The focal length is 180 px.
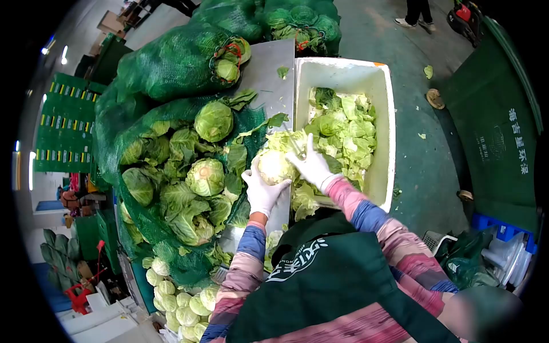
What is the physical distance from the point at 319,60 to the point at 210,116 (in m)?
0.54

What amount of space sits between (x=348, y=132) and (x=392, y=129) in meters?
0.26

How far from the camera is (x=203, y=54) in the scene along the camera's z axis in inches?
17.97

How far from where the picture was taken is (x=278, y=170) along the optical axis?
47.6 cm

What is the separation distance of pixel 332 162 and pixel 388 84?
44.5cm

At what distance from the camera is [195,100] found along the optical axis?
558 millimetres

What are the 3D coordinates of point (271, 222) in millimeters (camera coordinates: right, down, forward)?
(-37, 172, 610)

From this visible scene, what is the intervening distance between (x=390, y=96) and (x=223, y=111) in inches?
26.39

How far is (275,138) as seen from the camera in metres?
0.54

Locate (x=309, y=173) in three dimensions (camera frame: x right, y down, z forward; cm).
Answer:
(6.5, -0.3, 41.5)

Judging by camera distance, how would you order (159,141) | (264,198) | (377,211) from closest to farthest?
1. (377,211)
2. (264,198)
3. (159,141)

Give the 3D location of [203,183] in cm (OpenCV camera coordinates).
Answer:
(-26.1, 2.9, 54.1)

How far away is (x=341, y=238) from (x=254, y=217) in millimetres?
229

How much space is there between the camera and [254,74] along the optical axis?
63.8 centimetres

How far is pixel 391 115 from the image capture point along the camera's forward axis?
580 mm

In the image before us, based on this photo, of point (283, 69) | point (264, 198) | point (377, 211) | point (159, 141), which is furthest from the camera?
point (283, 69)

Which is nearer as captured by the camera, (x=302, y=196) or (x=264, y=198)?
(x=264, y=198)

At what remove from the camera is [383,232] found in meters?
0.30

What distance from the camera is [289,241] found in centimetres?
44.0

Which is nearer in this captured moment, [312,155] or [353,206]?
[353,206]

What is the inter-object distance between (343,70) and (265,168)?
2.083ft

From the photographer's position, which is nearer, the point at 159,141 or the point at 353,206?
the point at 353,206

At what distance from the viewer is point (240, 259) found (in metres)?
0.36
